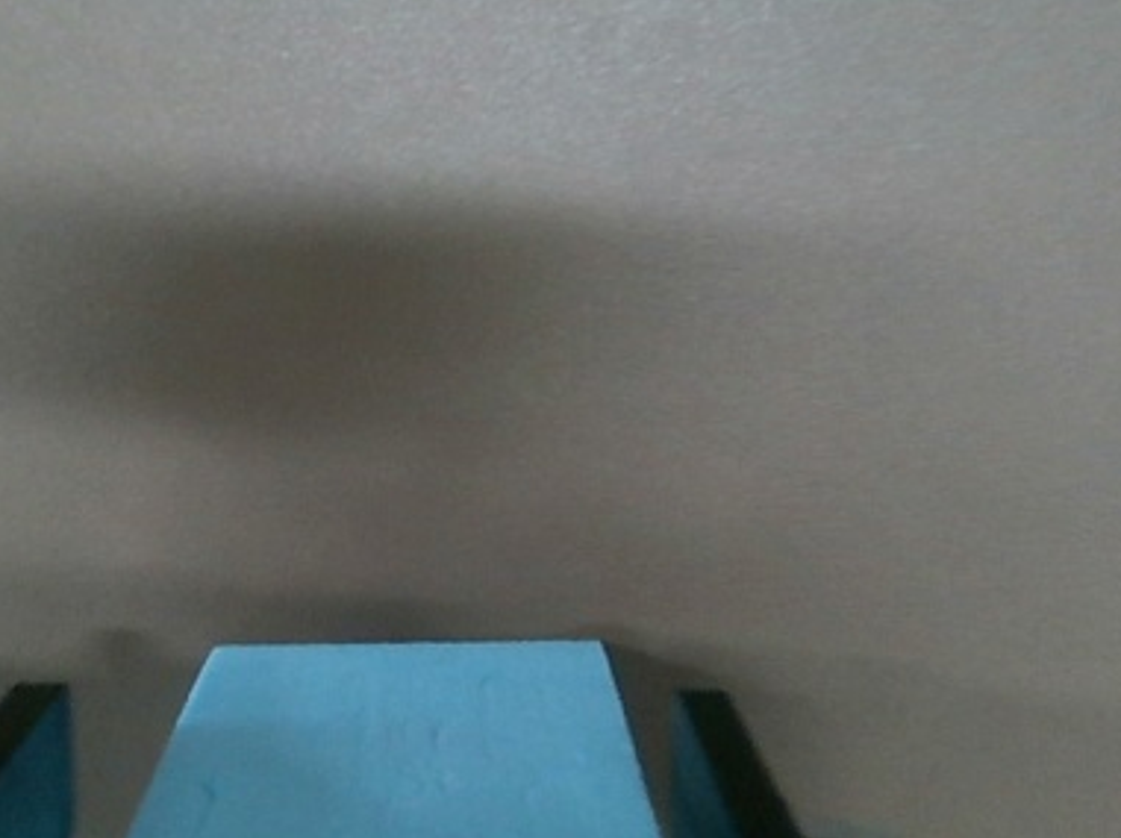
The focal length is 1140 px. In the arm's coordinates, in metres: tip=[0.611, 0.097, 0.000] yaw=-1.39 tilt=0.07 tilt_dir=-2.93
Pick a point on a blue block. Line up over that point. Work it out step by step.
Blue block: at (392, 804)
Where the gripper would land: (373, 722)
Gap right in the image ≈ 0.004 m
Gap up in the image ≈ 0.007 m (as if seen from straight overhead; perspective puts the point's pixel below the landing spot)
Image right, in the arm's axes = (cos(yaw), sin(yaw)) = (cos(-1.39), sin(-1.39)) = (0.180, -0.984)
Image up, in the arm's axes = (-sin(yaw), cos(yaw)) = (0.984, 0.180)
Move = gap right × image right + gap up × image up = 0.004 × (0.180, -0.984) + 0.007 × (0.984, 0.180) = (0.008, -0.003) m
Goal = tip + move = (0.611, 0.097) + (0.008, -0.003) = (0.619, 0.094) m
Distance to move = √(0.008² + (-0.003)²) = 0.009 m
Lined up already (within 0.02 m)? 0.009 < 0.02, so yes
